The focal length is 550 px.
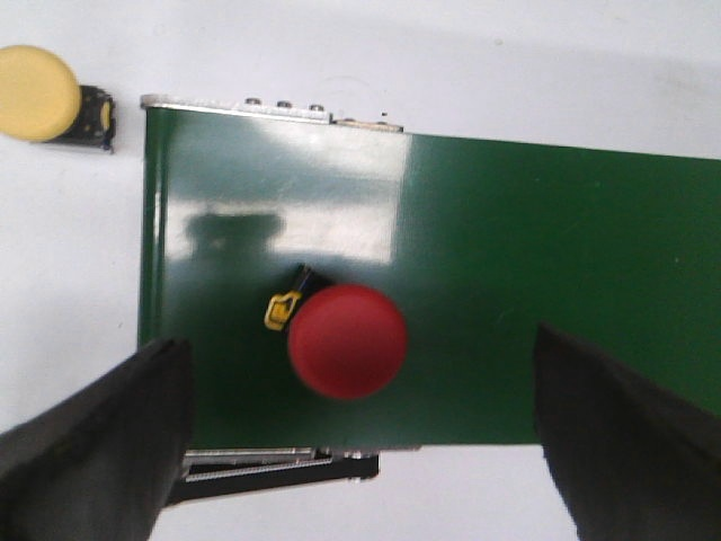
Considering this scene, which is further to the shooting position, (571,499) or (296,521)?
(296,521)

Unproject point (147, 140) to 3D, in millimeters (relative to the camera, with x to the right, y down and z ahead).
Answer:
(-92, -45, 237)

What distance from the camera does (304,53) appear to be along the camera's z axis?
0.31 meters

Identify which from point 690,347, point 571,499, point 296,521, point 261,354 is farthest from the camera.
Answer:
point 296,521

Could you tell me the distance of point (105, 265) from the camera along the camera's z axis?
29.6cm

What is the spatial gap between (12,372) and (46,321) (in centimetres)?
3.1

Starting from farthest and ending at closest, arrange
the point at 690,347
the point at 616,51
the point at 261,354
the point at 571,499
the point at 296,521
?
the point at 616,51
the point at 296,521
the point at 690,347
the point at 261,354
the point at 571,499

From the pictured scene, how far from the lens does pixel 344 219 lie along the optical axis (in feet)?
0.82

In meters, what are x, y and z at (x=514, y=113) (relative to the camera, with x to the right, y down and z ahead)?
(0.093, -0.080, 0.336)

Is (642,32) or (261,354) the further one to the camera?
(642,32)

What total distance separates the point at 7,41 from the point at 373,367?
0.819ft

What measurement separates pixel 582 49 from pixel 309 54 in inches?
6.68

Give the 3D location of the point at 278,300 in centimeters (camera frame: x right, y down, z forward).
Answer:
(-3.6, 2.4, 24.3)

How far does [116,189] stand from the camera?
29.6cm

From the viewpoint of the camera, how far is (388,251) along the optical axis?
25.5 centimetres

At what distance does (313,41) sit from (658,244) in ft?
0.70

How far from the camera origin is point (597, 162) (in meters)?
0.27

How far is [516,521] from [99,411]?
13.05 inches

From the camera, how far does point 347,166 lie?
250 mm

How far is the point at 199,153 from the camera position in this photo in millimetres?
237

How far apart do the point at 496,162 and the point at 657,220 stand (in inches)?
3.54

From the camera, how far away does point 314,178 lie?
248mm

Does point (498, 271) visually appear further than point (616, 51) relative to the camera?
No
